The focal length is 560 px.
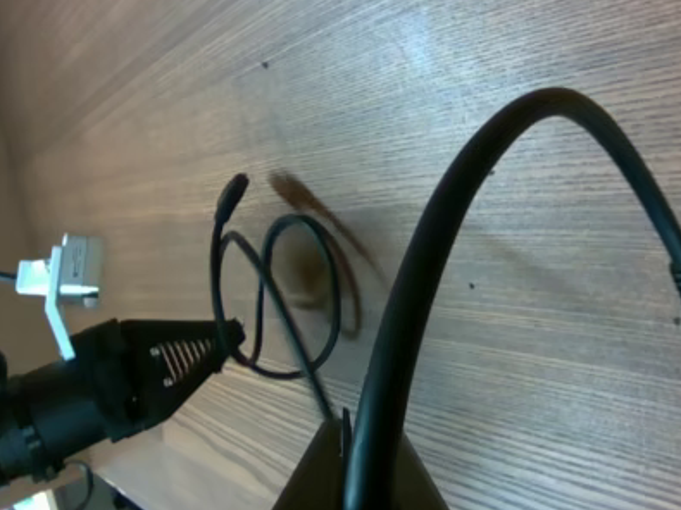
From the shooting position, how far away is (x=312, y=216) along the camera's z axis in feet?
1.24

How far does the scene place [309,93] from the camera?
35.1cm

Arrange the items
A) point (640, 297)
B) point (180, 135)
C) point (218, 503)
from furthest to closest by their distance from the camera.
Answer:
point (218, 503)
point (180, 135)
point (640, 297)

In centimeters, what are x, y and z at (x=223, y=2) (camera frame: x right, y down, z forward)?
(-8.2, -17.8, 39.2)

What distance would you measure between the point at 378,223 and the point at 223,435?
1.073 ft

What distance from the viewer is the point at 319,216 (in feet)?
1.22

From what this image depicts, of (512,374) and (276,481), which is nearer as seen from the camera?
(512,374)

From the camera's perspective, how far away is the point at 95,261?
0.36 meters

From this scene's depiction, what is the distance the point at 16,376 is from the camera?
0.33 m

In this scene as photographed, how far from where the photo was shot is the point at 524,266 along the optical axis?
27.1 cm

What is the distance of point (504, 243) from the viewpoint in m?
0.28

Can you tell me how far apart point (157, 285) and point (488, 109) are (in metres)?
0.42

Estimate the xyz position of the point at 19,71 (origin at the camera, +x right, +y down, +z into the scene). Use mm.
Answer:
(-417, -240, 736)

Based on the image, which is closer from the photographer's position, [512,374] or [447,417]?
[512,374]

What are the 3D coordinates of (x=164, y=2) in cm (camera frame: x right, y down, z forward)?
(-14.0, -20.3, 44.7)

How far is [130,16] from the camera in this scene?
19.37 inches

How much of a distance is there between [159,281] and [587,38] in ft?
1.54

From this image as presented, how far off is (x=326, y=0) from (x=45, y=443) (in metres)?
0.30

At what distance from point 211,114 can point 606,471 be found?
35.7cm

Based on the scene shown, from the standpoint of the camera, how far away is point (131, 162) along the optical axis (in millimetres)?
559

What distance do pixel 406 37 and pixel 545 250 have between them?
13.1cm

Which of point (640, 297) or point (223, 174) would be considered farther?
point (223, 174)

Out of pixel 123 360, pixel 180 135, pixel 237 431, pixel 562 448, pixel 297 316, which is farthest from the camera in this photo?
pixel 237 431
